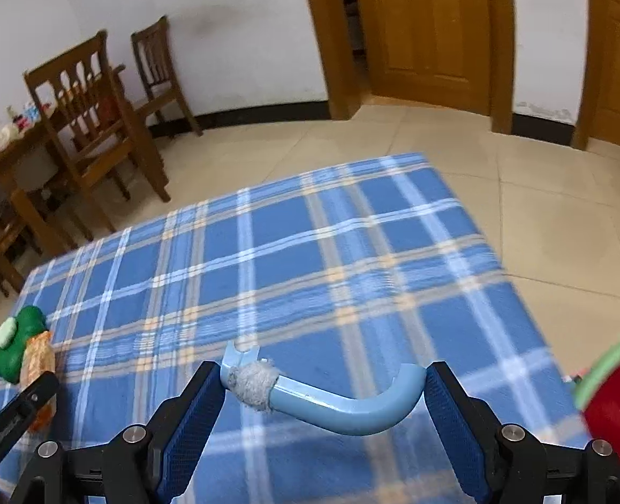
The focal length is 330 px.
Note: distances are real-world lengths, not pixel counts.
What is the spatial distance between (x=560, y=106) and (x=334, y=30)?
1.216m

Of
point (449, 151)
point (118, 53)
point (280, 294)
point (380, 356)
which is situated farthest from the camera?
point (118, 53)

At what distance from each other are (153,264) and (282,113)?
1.835 m

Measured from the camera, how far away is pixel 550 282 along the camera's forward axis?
0.782 metres

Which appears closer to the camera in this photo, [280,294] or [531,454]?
[531,454]

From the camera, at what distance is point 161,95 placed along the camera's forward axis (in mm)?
1792

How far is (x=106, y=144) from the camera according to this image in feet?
4.259

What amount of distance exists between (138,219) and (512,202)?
1.692m

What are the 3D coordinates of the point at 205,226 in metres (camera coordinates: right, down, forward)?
(-0.104, -0.027, 0.319)

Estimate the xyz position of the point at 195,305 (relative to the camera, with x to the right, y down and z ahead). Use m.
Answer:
(-0.090, 0.040, 0.246)

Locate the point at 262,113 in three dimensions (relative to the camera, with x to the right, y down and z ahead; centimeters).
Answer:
(-30.6, -88.5, 196.8)

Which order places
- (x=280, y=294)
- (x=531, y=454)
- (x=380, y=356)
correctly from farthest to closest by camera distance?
(x=280, y=294), (x=380, y=356), (x=531, y=454)

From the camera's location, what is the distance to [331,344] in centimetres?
19.6

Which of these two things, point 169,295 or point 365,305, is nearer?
point 365,305

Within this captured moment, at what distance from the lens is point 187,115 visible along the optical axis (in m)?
2.051

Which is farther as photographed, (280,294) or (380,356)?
(280,294)

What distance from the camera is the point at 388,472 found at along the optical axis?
13.4 cm

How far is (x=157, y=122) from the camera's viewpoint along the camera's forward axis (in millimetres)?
2283

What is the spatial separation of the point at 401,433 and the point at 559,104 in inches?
68.88

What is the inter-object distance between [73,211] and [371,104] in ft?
6.075

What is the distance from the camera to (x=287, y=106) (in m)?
1.871

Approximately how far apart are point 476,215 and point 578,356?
23.40 inches

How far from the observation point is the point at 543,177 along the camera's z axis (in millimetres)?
1122
